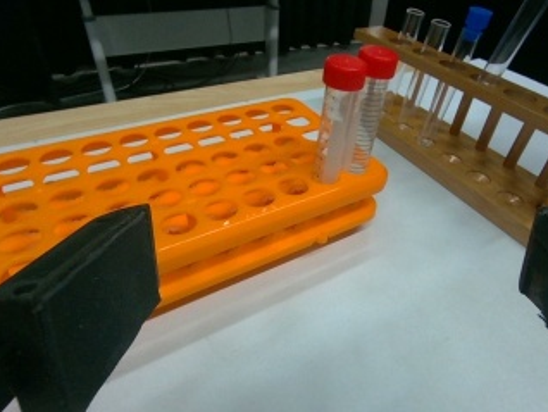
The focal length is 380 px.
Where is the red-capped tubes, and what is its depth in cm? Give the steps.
Location: (352, 109)
Opposite edges: (329, 183), (347, 54)
Size in pixels = sqrt((347 - 329)**2 + (183 - 54)**2) = 130 px
Physical size ~ 7.2 cm
Depth = focal length * physical size / size in pixels = 380 * 7.2 / 130 = 21.0 cm
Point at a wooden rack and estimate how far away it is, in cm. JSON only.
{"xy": [540, 128], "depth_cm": 23.5}
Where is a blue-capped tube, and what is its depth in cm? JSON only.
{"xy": [474, 24], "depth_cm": 27.0}
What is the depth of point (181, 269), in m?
0.19
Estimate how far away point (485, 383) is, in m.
0.19
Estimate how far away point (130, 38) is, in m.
1.49
